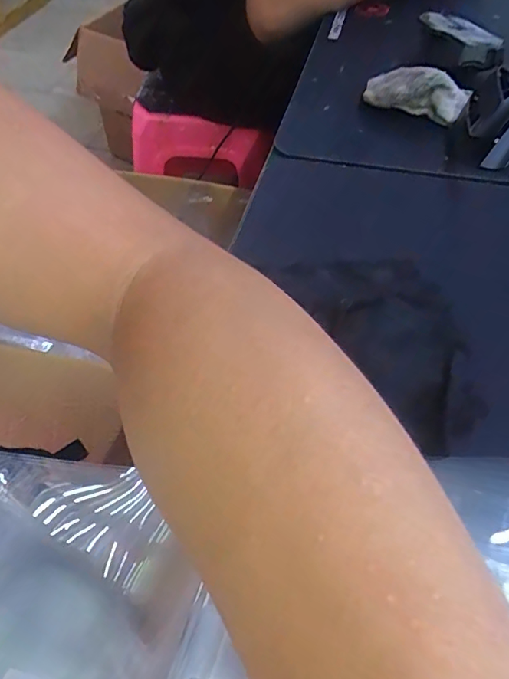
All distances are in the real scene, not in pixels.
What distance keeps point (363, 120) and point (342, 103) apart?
3.7cm

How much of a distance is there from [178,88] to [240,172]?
8.10 inches

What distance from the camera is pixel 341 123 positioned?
0.528 meters

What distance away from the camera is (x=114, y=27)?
135.4 cm

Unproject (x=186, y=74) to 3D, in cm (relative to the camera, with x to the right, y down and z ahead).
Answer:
(-13.4, -52.3, 94.8)

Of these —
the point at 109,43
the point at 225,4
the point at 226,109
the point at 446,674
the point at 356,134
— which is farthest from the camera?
the point at 109,43

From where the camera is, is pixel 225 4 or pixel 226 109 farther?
pixel 226 109

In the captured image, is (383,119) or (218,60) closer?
(383,119)

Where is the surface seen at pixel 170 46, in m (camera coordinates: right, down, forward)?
(-0.163, -0.568, 0.930)

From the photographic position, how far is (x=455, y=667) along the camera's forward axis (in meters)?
0.075

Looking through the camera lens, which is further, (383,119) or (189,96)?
(189,96)

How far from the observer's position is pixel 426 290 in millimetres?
354

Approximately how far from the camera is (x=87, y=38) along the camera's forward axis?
5.080 ft

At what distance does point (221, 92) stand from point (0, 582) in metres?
0.883

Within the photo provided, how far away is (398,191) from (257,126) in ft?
1.795

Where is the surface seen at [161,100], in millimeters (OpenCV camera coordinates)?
(-203, -523, 1049)

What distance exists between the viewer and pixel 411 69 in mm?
504

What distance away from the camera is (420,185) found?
45.7 centimetres

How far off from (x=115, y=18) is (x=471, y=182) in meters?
1.318

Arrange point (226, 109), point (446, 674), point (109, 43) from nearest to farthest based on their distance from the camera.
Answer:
point (446, 674)
point (226, 109)
point (109, 43)

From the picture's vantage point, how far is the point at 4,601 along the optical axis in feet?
1.044

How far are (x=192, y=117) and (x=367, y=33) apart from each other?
41.4 cm

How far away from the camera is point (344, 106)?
0.530 metres
